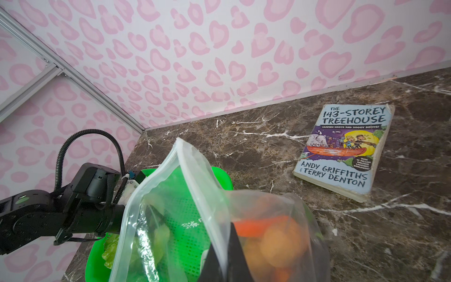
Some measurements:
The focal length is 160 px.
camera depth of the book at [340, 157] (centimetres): 32
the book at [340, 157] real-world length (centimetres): 20
